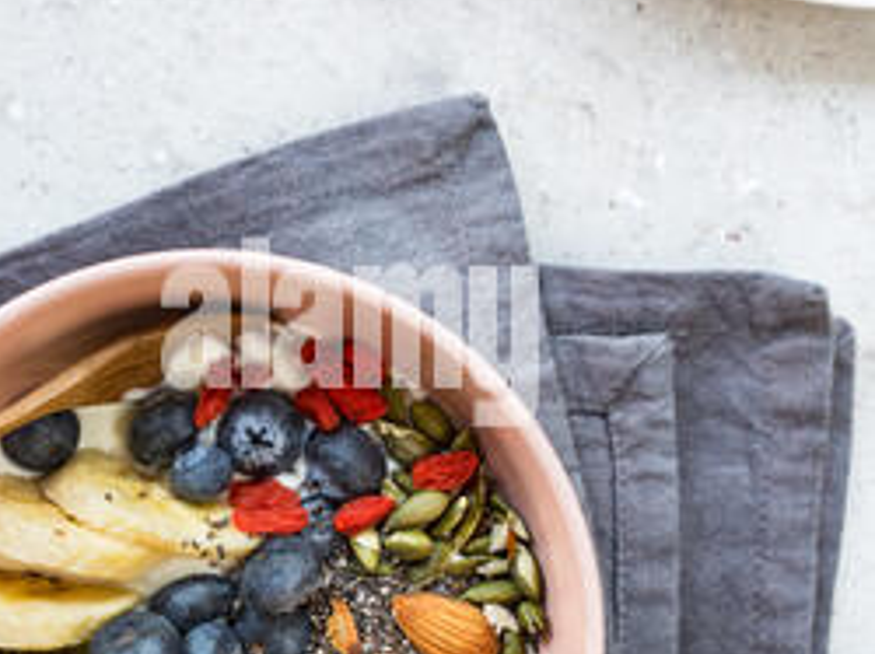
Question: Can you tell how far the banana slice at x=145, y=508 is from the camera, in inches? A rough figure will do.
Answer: 20 in from the camera.

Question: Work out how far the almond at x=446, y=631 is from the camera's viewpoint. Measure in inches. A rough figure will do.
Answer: I'd estimate 20 in.

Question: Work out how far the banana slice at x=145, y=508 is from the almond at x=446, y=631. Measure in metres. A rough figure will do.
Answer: The distance is about 0.06 m.

